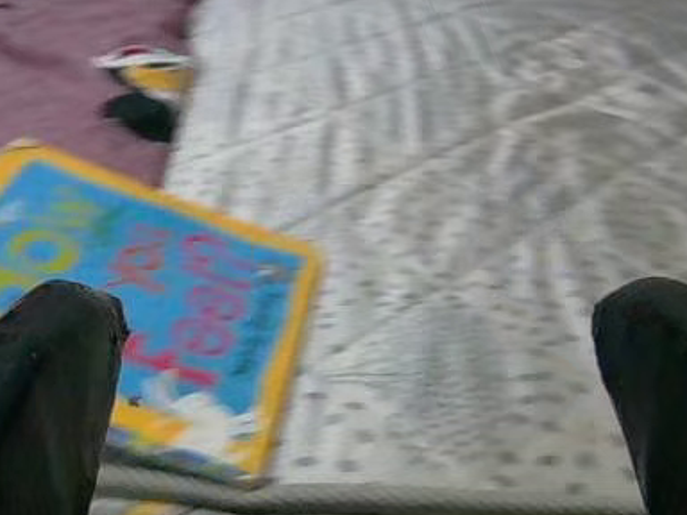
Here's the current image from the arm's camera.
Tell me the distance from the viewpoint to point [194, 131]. Along the camera's viewing axis, point [194, 131] is 20.4 inches out.
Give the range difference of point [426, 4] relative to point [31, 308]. Taking point [31, 308] as the reference, point [426, 4] is farther away by 28.1 inches.
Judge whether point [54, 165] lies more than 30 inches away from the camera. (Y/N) N
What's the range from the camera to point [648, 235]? The camera is separated from point [648, 235] by 18.3 inches.
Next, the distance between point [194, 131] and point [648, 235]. From point [194, 131] to point [648, 235] it is 12.2 inches.
